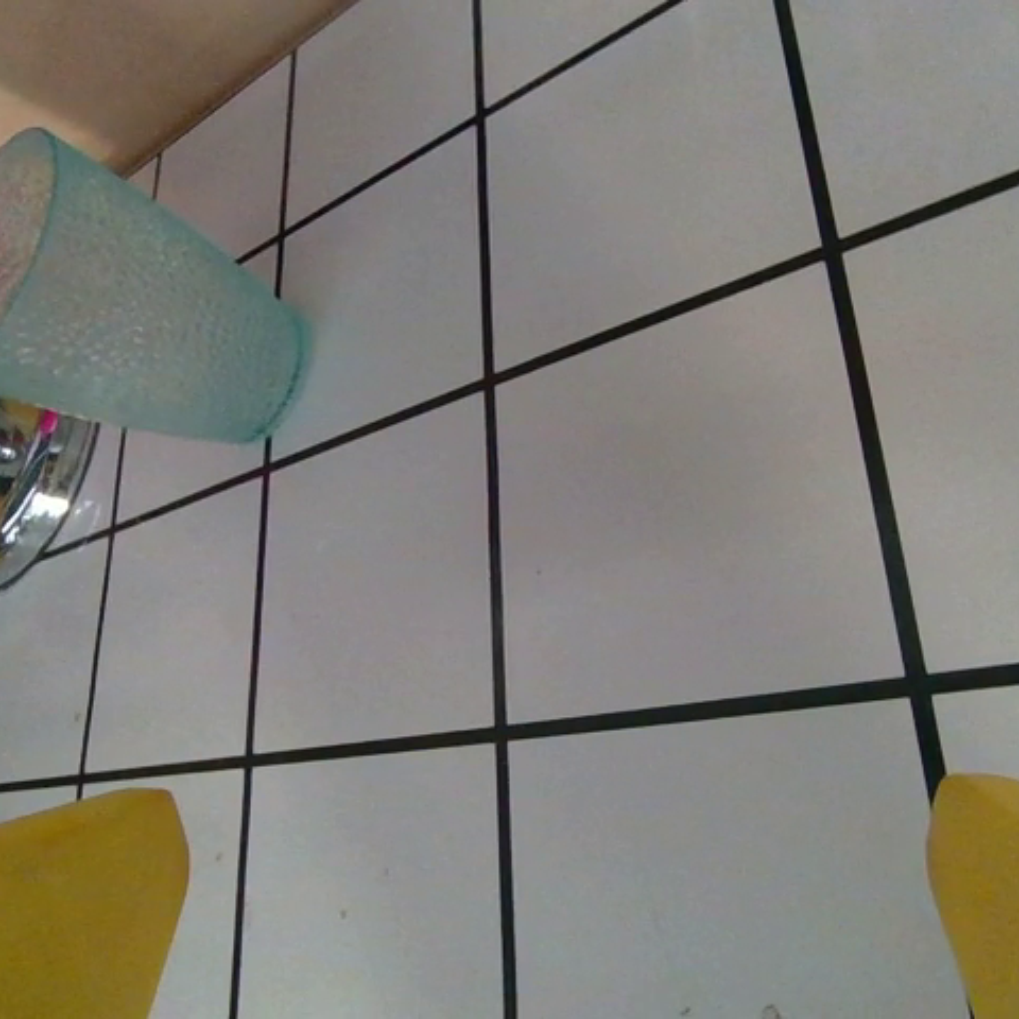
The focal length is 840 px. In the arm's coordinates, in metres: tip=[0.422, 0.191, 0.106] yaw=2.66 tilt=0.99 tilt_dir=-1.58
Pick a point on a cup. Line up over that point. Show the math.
Cup: pixel (77, 298)
Spot straight below the gripper: (819, 833)
Gap right in the picture ≈ -0.151 m
Gap up in the picture ≈ 0.139 m
Picture right, in the arm's axes = (cos(yaw), sin(yaw)) = (cos(2.66), sin(2.66)) = (-0.886, 0.463)
Picture up, in the arm's axes = (-sin(yaw), cos(yaw)) = (-0.463, -0.886)
Move = gap right × picture right + gap up × picture up = -0.151 × (-0.886, 0.463) + 0.139 × (-0.463, -0.886) = (0.069, -0.193) m
New position = tip + move = (0.422, 0.191) + (0.069, -0.193) = (0.491, -0.002) m
Length of the move = √(0.069² + (-0.193)²) = 0.205 m
Lined up to begin with (within 0.02 m)? 0.205 ≥ 0.02, so no
